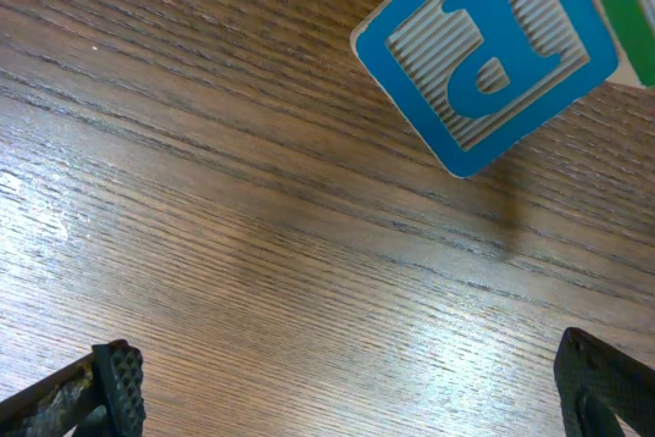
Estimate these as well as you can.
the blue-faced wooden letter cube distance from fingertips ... 7 cm.
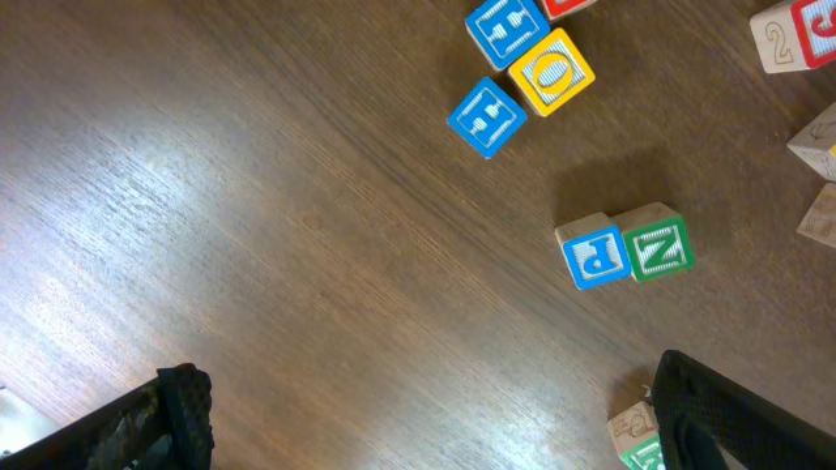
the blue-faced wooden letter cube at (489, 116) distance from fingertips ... 16 cm.
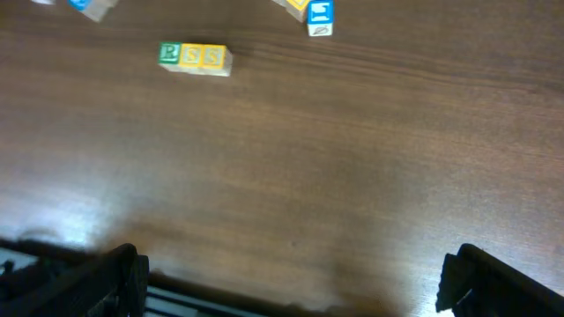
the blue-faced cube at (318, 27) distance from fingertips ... 34 cm.
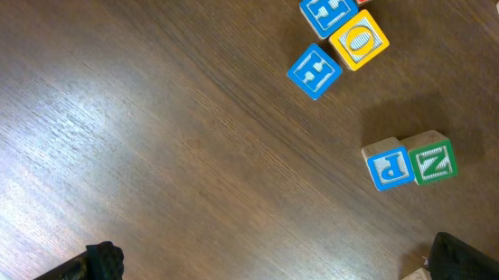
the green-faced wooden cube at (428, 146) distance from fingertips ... 18 cm.
